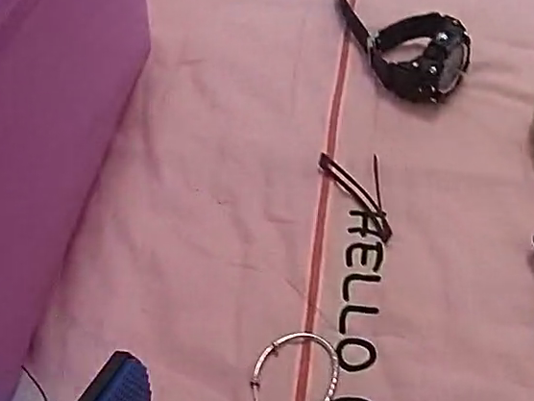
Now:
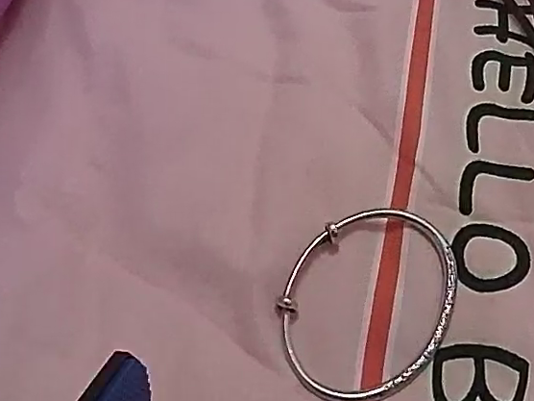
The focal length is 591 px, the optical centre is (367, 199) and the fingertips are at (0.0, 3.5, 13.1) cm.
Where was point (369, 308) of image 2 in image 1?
[295, 382]
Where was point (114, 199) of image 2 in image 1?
[159, 332]
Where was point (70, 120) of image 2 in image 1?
[128, 289]
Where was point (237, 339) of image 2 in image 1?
out of view
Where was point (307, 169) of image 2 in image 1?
[262, 314]
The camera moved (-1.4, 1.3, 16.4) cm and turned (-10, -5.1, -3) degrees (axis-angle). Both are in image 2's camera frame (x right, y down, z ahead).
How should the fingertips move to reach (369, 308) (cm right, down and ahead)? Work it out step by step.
In image 1: (295, 382)
Lens distortion: too large to triangulate
Estimated depth ≈ 15.1 cm
Right of the camera = (x - centre x) × depth / focal length = (369 - 367) × 15.1 / 591 = 0.1 cm
Down from the camera = (y - centre y) × depth / focal length = (308 - 199) × 15.1 / 591 = 2.8 cm
Offset = (right, down, depth) - fingertips = (0.1, 2.8, 15.1) - (0.0, 3.5, 13.1) = (0.1, -0.7, 2.0) cm
Would closing now pinch that exact spot? no
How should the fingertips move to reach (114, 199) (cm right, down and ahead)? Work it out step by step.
In image 1: (159, 332)
Lens distortion: large, but it has little effect on this depth
Corrected for the turn = (159, 332) rotated by (10, 5.1, 3) degrees = (217, 215)
Disparity in x = 217 - 114 = 103 px
Pixels from centre = 217 - 367 = -150 px
Depth = (focal length × move right - pixels from centre × move ahead) / disparity = (591 × (-1.4) - (-150) × 16.4) / 103 = (-827.4 - (-2460)) / 103 = 1632.6 / 103 = 15.9 cm
Right of the camera ≈ -7.2 cm
Down from the camera ≈ 0.0 cm
Offset = (right, down, depth) - fingertips = (-7.2, 0.0, 15.9) - (0.0, 3.5, 13.1) = (-7.2, -3.5, 2.8) cm
Would closing now pinch that exact spot? no
